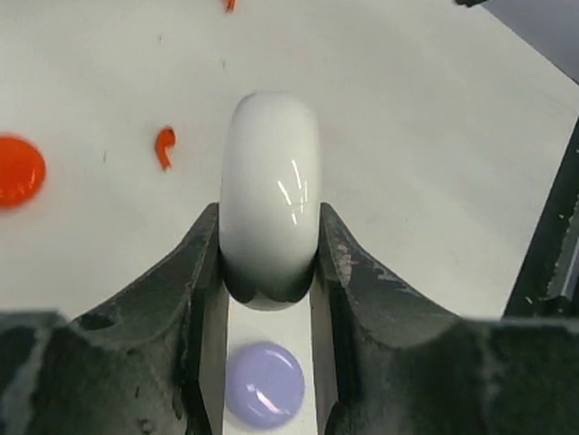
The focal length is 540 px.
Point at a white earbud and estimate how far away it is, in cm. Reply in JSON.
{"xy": [271, 178], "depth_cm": 10.1}
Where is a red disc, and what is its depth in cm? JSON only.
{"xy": [2, 171], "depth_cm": 32.3}
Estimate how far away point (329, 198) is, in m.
0.426
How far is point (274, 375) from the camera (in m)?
0.317
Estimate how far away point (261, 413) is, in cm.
30.4
